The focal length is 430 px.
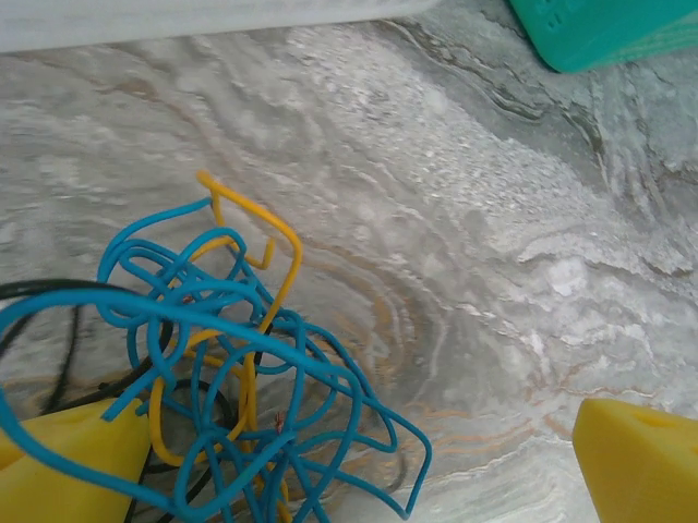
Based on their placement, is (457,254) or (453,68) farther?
(453,68)

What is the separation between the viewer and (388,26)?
18.0 centimetres

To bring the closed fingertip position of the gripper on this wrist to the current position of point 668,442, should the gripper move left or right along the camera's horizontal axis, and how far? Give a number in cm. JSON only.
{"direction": "right", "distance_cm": 5.0}

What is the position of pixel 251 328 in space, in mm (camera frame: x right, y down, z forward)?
(-29, 18, 119)

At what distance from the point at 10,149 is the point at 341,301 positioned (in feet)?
0.323

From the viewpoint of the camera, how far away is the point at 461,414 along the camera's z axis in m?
0.141

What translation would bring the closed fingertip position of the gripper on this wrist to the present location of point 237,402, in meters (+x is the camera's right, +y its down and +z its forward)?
(-0.033, 0.003, 0.021)

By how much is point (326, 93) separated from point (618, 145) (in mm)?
165

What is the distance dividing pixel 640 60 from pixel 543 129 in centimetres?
12.1

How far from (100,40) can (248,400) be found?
106mm

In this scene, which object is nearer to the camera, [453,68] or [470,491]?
[470,491]

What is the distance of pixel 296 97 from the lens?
151 millimetres

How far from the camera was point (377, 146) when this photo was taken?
0.522 ft

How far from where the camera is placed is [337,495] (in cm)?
11.9

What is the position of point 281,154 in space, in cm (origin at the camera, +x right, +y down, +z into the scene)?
(-2.4, -3.6, 14.2)

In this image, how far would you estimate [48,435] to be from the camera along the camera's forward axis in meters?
0.073

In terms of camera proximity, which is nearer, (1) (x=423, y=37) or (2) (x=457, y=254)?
(2) (x=457, y=254)

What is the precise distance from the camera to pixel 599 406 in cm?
8.5

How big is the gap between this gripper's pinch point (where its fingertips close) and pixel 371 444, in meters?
0.038

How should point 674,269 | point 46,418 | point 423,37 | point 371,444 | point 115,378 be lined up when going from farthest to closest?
1. point 674,269
2. point 423,37
3. point 371,444
4. point 115,378
5. point 46,418

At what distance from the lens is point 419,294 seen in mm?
148

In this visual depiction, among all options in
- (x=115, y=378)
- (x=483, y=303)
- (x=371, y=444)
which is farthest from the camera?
(x=483, y=303)

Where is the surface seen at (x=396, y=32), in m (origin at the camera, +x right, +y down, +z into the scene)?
(0.018, -0.098, 0.181)

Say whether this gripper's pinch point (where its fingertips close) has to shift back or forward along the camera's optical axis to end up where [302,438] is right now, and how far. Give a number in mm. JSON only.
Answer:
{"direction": "forward", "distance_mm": 26}

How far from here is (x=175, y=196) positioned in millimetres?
124

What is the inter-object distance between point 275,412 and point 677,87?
12.38 inches

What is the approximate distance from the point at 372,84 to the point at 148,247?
0.346 ft
